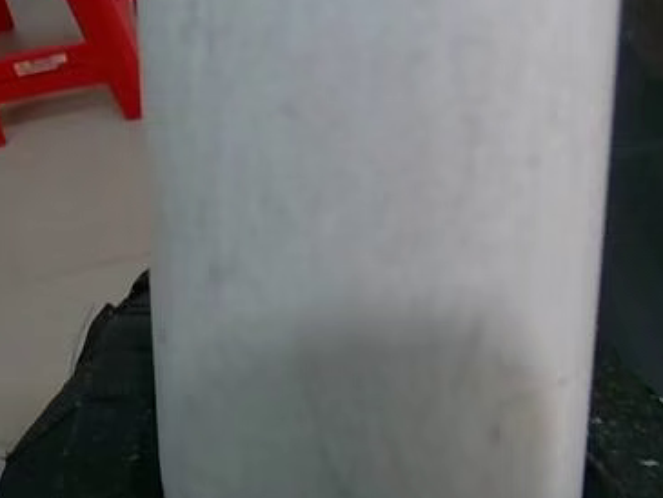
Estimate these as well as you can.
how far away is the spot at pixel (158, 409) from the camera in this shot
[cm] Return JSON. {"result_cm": 6.2}
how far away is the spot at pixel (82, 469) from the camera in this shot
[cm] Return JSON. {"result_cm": 6.2}
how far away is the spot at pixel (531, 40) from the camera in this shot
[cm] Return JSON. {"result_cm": 5.3}
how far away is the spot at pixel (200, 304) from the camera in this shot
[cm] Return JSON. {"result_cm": 5.7}
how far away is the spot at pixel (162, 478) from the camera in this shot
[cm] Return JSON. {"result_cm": 6.2}
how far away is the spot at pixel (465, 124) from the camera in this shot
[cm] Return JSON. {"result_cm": 5.3}
